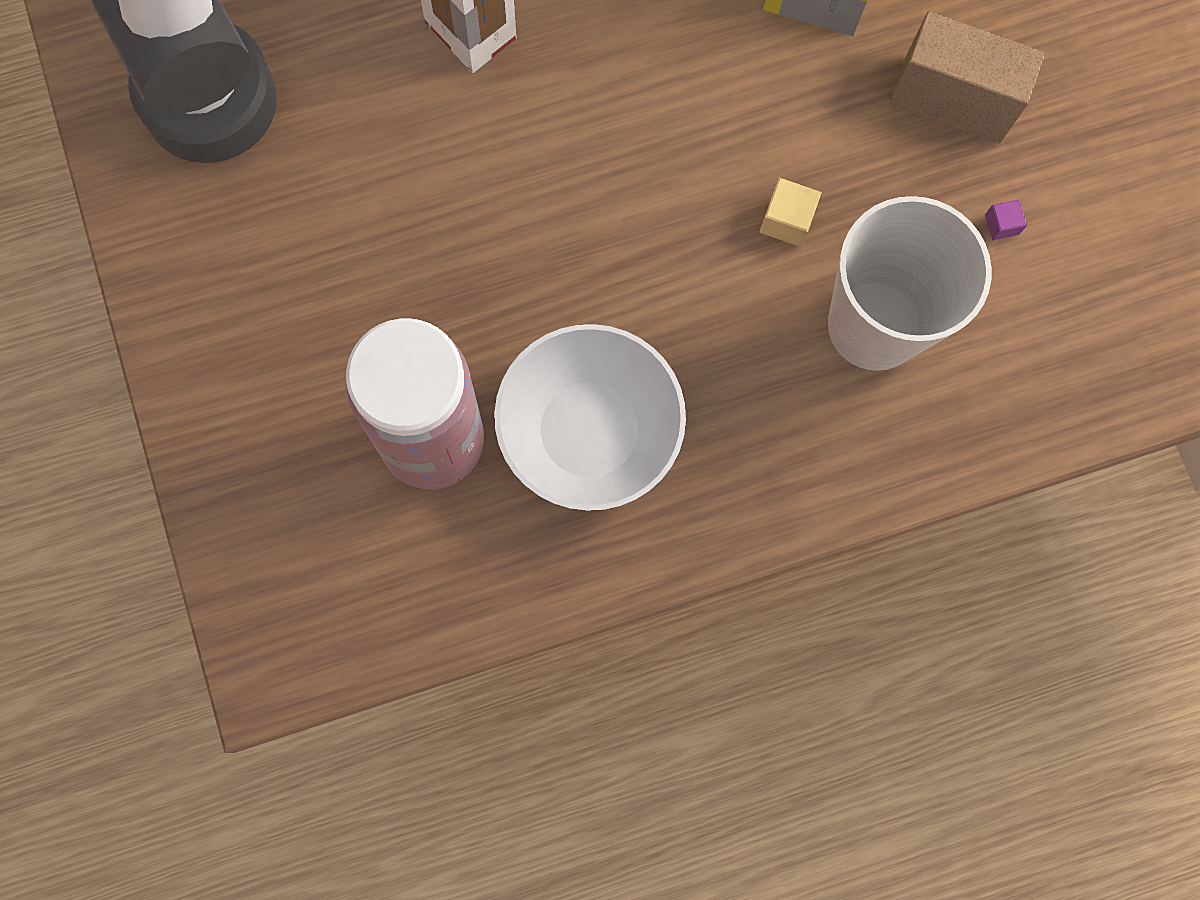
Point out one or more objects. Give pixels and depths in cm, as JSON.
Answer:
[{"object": "box", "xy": [966, 77], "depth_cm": 82.8}, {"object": "cup", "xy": [906, 281], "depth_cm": 84.1}]

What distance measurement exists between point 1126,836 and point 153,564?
1006 millimetres

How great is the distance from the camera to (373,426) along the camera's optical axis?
698 millimetres

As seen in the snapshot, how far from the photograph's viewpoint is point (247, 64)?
792 millimetres

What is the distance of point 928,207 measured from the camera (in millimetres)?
765

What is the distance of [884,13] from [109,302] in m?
0.513

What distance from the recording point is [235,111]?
2.741ft

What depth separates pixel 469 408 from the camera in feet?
2.365

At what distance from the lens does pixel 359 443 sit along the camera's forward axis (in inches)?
32.71

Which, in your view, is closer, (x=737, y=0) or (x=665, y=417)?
(x=665, y=417)

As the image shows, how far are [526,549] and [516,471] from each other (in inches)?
2.12

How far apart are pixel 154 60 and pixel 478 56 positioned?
0.665 ft

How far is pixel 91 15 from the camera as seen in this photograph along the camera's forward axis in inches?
34.82

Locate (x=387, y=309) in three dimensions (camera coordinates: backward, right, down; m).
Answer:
(-0.849, -0.128, -0.084)

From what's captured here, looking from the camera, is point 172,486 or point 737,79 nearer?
point 172,486

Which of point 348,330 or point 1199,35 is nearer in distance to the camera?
point 348,330

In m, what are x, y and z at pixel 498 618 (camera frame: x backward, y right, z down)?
(-0.811, -0.058, 0.097)

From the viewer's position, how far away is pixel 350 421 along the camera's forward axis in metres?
0.833
